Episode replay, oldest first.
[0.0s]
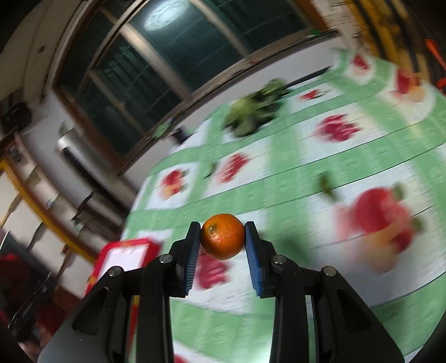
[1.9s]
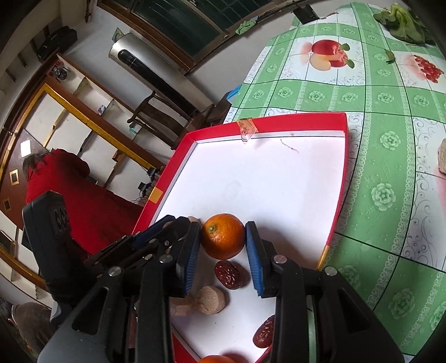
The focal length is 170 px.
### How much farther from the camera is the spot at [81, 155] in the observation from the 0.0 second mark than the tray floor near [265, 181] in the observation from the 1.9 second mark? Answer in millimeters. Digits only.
1244

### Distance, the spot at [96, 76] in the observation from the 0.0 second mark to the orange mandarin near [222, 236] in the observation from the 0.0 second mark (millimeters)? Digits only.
2094

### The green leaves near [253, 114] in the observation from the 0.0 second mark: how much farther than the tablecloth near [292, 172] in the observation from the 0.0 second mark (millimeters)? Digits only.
176

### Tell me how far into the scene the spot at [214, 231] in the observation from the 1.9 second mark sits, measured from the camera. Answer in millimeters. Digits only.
106

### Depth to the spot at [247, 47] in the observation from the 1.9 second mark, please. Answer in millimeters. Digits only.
1065

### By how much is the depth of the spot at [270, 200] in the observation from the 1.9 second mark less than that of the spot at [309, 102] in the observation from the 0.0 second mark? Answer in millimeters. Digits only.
187

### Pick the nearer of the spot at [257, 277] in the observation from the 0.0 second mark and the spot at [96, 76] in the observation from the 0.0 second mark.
spot at [257, 277] in the observation from the 0.0 second mark

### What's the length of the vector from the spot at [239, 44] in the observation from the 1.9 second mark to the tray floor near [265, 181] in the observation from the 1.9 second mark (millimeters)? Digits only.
1467

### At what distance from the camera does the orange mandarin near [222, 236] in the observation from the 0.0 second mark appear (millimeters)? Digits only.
104

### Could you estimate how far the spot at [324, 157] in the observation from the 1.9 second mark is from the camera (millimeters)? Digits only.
134

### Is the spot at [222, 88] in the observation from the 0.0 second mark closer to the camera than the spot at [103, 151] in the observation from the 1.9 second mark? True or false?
True.

